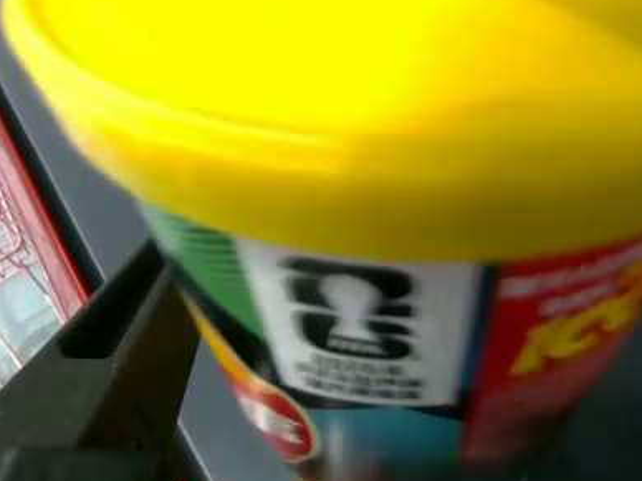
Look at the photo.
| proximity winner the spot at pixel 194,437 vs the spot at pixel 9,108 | The spot at pixel 194,437. |
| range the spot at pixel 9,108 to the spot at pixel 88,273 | 174 mm. |
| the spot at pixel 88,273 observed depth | 293 mm. |
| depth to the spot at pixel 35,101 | 386 mm. |
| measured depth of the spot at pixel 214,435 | 227 mm. |
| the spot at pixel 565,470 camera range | 204 mm. |
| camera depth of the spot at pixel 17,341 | 1367 mm. |
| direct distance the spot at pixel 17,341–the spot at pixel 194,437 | 1316 mm. |
